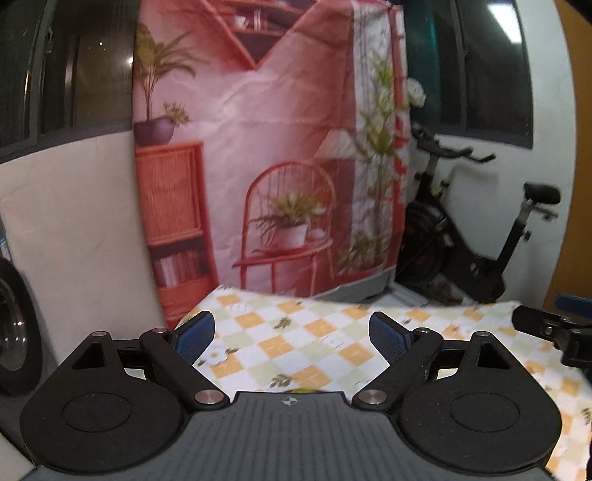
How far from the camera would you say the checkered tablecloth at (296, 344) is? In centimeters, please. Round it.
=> 53 cm.
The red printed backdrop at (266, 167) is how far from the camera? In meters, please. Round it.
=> 0.92 m.
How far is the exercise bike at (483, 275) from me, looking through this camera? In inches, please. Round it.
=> 45 in.
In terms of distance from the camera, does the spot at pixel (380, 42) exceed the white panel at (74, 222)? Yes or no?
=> Yes.
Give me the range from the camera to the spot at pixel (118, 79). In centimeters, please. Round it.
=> 85 cm.
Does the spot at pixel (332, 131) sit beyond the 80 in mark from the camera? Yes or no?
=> No.
